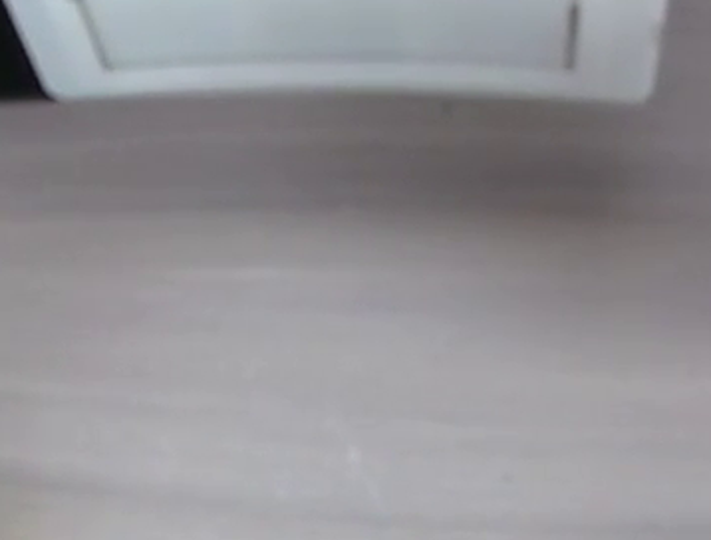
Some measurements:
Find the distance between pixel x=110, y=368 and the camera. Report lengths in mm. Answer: 197 mm
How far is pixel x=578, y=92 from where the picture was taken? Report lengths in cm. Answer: 14.3 cm
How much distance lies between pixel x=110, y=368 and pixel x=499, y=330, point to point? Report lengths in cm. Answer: 9.3 cm
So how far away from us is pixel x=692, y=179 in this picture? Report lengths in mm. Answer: 168 mm
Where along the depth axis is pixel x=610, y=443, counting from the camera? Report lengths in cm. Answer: 17.4 cm
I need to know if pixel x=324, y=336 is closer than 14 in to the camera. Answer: Yes
